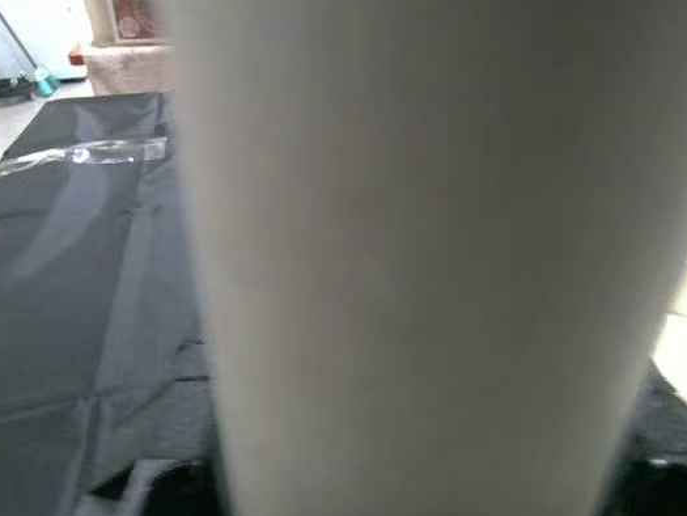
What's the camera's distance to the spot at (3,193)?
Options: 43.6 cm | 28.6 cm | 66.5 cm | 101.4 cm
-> 43.6 cm
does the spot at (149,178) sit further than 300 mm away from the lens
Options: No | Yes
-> Yes
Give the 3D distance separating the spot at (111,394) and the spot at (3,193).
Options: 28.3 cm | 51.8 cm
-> 28.3 cm
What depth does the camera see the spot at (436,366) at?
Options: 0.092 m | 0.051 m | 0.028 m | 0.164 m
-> 0.051 m
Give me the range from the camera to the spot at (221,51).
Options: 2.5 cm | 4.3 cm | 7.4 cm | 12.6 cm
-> 4.3 cm
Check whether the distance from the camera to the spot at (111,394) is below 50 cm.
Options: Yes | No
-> Yes
